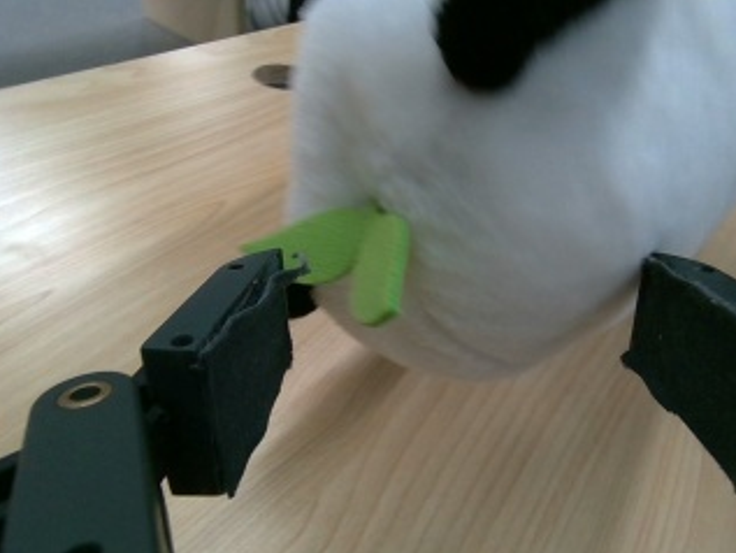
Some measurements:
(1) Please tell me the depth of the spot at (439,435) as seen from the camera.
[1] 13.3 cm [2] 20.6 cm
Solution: 2
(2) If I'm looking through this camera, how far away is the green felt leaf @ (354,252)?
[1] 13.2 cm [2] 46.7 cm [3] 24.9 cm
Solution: 1
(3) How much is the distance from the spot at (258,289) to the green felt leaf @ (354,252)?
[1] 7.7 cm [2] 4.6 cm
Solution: 2
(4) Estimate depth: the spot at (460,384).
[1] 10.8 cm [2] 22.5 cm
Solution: 2
